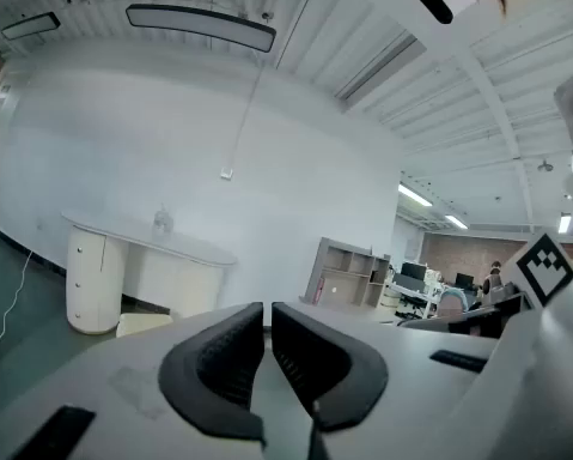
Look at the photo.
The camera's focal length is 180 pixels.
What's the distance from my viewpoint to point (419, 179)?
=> 3106 millimetres.
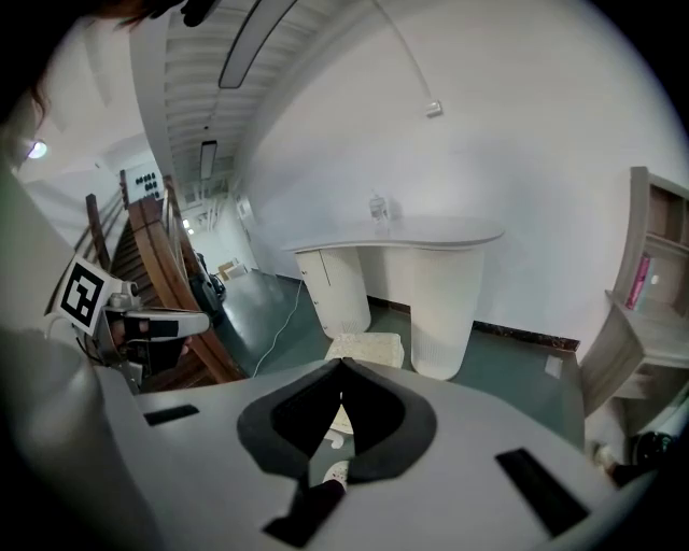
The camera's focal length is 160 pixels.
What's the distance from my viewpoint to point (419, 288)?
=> 559 millimetres.
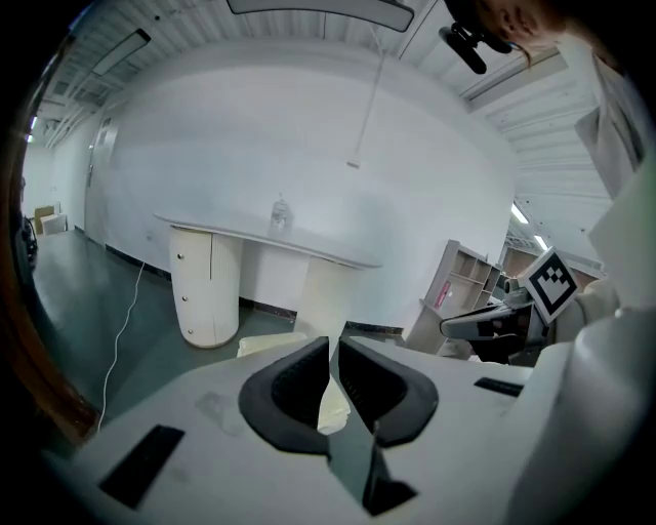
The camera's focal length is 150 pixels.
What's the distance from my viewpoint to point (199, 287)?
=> 588 millimetres.
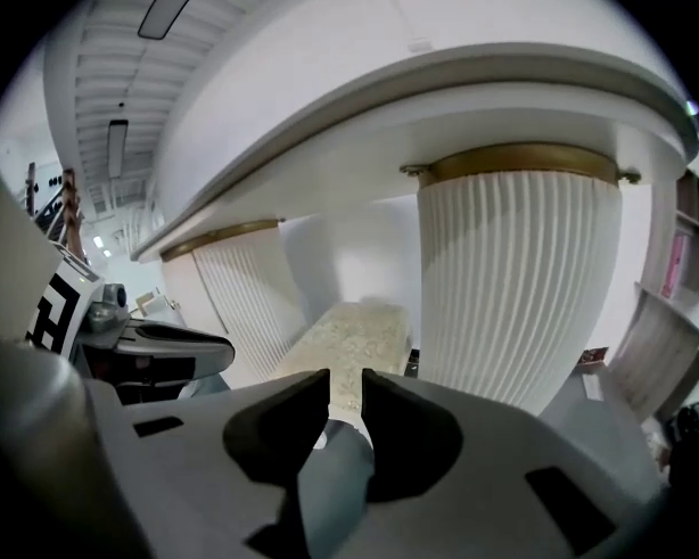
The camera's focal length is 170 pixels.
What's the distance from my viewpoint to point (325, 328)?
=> 432 millimetres.
